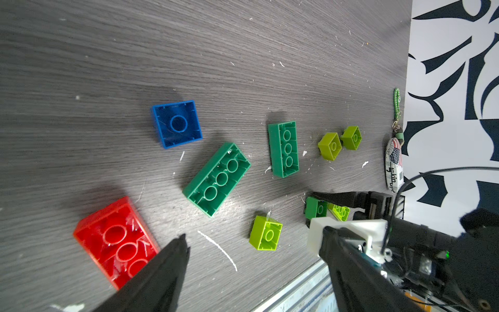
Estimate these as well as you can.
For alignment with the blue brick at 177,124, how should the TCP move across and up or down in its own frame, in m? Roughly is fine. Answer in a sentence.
To line the gripper up with the blue brick at 177,124 in its own frame, it should move 0.06 m left and 0.04 m up.

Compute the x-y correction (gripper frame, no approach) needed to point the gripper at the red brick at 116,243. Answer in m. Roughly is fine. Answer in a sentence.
The in-plane displacement from the gripper axis to the red brick at 116,243 amounts to 0.10 m left and 0.02 m down.

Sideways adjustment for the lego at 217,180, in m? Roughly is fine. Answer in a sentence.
Compared with the fingertips, the lego at 217,180 sits off to the side by 0.04 m left.

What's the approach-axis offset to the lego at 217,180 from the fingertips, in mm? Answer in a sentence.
The forward offset of the lego at 217,180 from the gripper's fingertips along the tool axis is 78 mm.

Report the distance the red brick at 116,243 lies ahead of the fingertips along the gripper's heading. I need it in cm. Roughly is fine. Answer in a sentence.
Ignoring sideways offset, the red brick at 116,243 is ahead of the fingertips along the tool axis by 2 cm.

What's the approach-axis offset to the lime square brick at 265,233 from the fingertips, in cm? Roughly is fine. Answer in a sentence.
Counting only the direction the gripper points, the lime square brick at 265,233 is ahead of the jaw tips by 8 cm.

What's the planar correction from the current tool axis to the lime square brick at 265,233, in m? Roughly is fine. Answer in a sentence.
The in-plane displacement from the gripper axis to the lime square brick at 265,233 amounts to 0.01 m right and 0.09 m down.

